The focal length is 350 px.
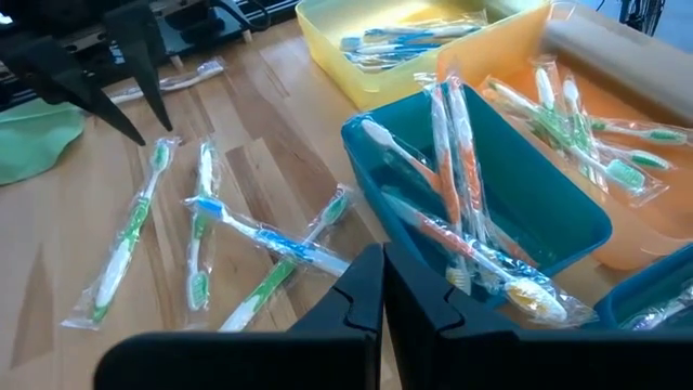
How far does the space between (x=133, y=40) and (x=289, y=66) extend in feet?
0.847

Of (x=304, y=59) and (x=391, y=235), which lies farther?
(x=304, y=59)

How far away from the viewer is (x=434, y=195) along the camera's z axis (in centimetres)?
29.3

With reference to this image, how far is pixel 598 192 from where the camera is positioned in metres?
0.243

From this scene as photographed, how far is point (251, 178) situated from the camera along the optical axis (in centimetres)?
36.2

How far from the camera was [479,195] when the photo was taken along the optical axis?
27.5 centimetres

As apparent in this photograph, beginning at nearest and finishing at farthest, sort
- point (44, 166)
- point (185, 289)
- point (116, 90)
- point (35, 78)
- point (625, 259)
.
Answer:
point (35, 78) → point (625, 259) → point (185, 289) → point (44, 166) → point (116, 90)

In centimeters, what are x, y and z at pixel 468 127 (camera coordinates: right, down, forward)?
(9.5, -5.6, 29.1)

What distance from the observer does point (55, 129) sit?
1.394ft

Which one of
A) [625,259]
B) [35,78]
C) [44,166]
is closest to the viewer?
[35,78]

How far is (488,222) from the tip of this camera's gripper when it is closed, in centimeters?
18.9

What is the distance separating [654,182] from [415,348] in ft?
0.976

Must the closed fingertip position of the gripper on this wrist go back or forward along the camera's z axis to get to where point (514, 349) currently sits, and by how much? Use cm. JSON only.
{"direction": "back", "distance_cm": 7.4}

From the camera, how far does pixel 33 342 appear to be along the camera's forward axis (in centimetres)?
28.0

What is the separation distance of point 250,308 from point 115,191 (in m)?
0.215

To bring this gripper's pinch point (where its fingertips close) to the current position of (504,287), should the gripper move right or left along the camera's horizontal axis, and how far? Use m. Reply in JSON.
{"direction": "right", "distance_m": 0.076}

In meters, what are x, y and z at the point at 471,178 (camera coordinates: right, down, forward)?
(0.093, -0.013, 0.277)

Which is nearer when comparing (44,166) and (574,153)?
(574,153)

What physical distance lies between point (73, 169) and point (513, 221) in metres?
0.465

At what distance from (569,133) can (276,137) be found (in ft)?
0.975

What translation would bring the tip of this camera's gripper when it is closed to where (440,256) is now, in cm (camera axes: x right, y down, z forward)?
(5.6, 2.9, 16.0)

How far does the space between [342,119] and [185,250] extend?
0.213 meters

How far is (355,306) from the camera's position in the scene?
0.065m

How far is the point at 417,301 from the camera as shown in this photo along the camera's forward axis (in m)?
0.068

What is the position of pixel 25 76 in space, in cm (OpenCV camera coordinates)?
(-20.4, -7.3, 21.5)

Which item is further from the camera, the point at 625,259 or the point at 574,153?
the point at 574,153

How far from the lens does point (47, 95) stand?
0.229 meters
